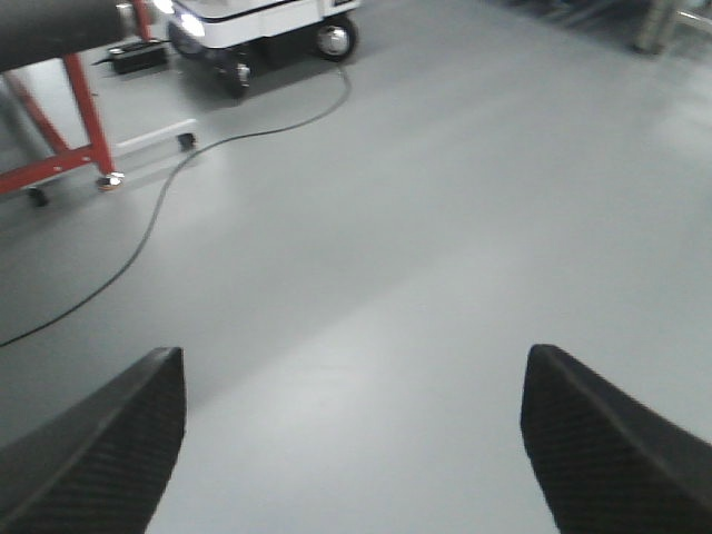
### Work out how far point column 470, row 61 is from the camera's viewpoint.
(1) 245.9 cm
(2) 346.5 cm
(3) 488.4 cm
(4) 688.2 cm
1

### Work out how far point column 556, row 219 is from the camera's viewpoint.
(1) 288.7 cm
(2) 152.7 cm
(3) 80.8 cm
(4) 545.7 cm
2

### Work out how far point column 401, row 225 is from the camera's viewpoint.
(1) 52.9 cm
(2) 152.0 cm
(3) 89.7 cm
2

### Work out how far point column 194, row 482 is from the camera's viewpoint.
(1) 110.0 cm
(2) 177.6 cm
1

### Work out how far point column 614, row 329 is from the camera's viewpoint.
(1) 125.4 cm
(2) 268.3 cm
1

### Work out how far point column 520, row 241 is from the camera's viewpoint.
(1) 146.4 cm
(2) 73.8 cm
1

